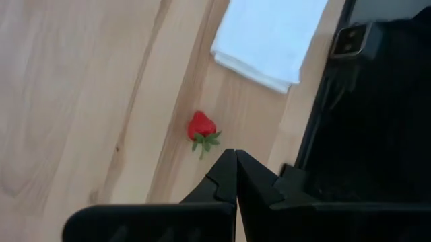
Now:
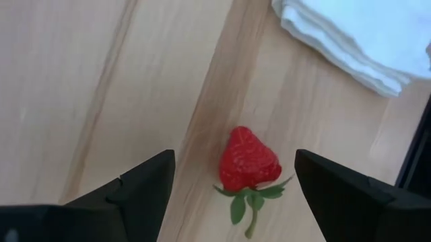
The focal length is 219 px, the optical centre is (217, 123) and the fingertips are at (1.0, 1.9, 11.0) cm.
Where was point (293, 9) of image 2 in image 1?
[218, 55]
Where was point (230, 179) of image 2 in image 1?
[193, 133]
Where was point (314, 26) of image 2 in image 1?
[231, 61]
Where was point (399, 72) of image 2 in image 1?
[283, 81]
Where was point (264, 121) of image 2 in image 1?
[212, 108]
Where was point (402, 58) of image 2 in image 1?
[282, 73]
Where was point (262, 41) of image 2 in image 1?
[208, 69]
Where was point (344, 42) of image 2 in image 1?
[249, 67]
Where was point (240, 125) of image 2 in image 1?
[199, 110]
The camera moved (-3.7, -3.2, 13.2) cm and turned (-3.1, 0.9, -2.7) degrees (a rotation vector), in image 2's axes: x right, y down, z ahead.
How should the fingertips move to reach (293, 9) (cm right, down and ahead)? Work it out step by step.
Match in image 1: (218, 55)
Lens distortion: small
Without the rotation = (218, 55) rotated by (3.1, -0.9, 2.7) degrees = (218, 42)
Parallax in x = 218 - 293 = -75 px
Pixels from centre = 218 - 217 = 1 px
Depth = (focal length · move right - pixels from centre · move ahead) / parallax = (219 · (-3.7) - 1 · 13.2) / (-75) = (-810.3 - 13.2) / (-75) = -823.5 / (-75) = 11.0 cm
Right of the camera = (x - centre x) · depth / focal length = (293 - 217) · 11.0 / 219 = 3.8 cm
Down from the camera = (y - centre y) · depth / focal length = (9 - 123) · 11.0 / 219 = -5.7 cm
From the fingertips = (right, down, depth) - fingertips = (3.8, -5.7, 11.0) - (1.0, 1.9, 11.0) = (2.8, -7.6, 0.0) cm
Is that point where the fingertips would close? no
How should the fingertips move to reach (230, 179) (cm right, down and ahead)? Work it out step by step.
Match in image 1: (193, 133)
Lens distortion: small
Without the rotation = (193, 133) rotated by (3.1, -0.9, 2.7) degrees = (189, 120)
Parallax in y = 120 - 179 = -59 px
Pixels from centre = 120 - 123 = -3 px
Depth = (focal length · move down - pixels from centre · move ahead) / parallax = (219 · (-3.2) - (-3) · 13.2) / (-59) = (-700.8 - (-39.6)) / (-59) = -661.2 / (-59) = 11.2 cm
Right of the camera = (x - centre x) · depth / focal length = (230 - 217) · 11.2 / 219 = 0.7 cm
Down from the camera = (y - centre y) · depth / focal length = (179 - 123) · 11.2 / 219 = 2.9 cm
From the fingertips = (right, down, depth) - fingertips = (0.7, 2.9, 11.2) - (1.0, 1.9, 11.0) = (-0.3, 1.0, 0.2) cm
Is that point where the fingertips would close? yes
